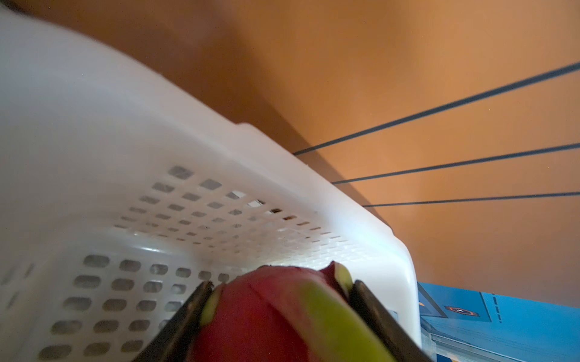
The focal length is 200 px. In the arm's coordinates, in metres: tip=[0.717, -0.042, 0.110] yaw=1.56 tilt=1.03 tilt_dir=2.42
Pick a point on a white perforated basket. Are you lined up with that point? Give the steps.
White perforated basket: pixel (152, 198)
Where the gripper would land, going straight down: (205, 271)
Gap right in the picture: about -0.053 m
Gap up in the picture: about 0.037 m
Picture right, in the arm's axes = (cos(yaw), sin(yaw)) = (cos(1.56), sin(1.56)) = (0.011, 1.000)
Picture up, in the arm's axes = (-sin(yaw), cos(yaw)) = (-1.000, 0.011)
Move = gap right * picture right + gap up * picture up = -0.053 * (0.011, 1.000) + 0.037 * (-1.000, 0.011) = (-0.038, -0.053) m
New position = tip + move = (0.717, -0.042) + (-0.038, -0.053) = (0.679, -0.095) m
Length of the move = sqrt((-0.038)^2 + (-0.053)^2) = 0.065 m
Lined up (within 0.02 m)? 0.065 >= 0.02, so no
